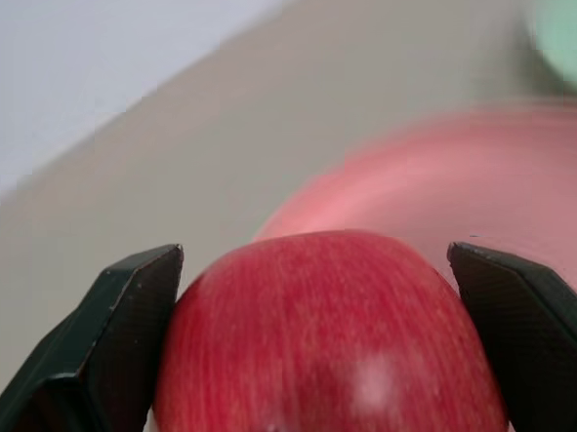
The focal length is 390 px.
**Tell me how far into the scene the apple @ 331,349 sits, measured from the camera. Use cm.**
6.3

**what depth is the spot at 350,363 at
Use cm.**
6.2

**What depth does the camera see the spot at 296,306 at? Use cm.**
6.8

